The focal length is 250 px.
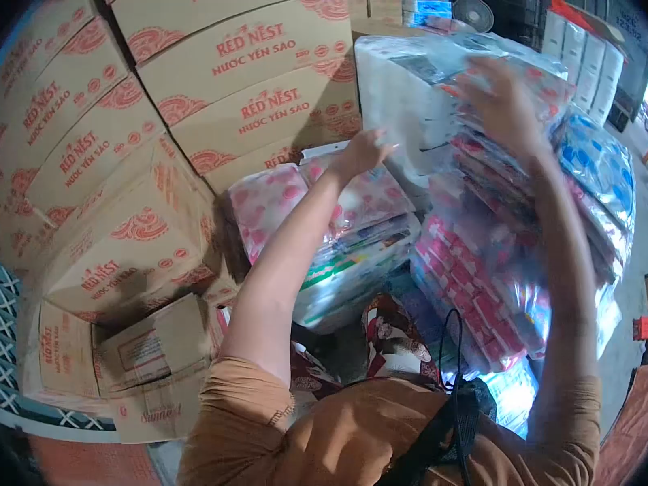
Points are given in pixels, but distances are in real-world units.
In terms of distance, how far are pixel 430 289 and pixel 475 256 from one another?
0.228 m

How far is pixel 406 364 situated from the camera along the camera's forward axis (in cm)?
49.1

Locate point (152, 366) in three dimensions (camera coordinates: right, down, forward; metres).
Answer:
(-0.485, 0.346, 0.509)

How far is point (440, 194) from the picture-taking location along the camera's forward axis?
46.7cm

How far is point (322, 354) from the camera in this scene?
0.970 metres

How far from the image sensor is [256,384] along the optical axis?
0.592 feet

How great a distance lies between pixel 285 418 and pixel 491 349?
49.3 cm

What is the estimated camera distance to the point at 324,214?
32.9 centimetres

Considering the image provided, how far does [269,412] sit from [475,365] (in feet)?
1.829

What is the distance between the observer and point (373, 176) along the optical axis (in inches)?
25.29

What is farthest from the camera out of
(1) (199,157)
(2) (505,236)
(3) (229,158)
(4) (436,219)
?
(3) (229,158)

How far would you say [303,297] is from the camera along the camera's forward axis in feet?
2.288

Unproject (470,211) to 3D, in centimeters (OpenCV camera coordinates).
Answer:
(28.0, -5.9, 41.4)

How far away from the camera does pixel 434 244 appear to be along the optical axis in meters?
0.544

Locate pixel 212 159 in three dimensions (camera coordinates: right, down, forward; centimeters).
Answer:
(-35.4, -26.2, 70.3)

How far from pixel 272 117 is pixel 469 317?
76.1 centimetres

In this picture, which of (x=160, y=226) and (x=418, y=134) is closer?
(x=160, y=226)

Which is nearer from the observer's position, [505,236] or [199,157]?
[505,236]

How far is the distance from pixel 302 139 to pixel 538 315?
2.594 feet

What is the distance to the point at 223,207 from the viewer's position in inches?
34.96

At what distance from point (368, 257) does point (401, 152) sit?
29.8cm

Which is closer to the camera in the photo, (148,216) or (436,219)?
(148,216)

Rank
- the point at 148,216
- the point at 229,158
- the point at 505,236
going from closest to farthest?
the point at 505,236 < the point at 148,216 < the point at 229,158
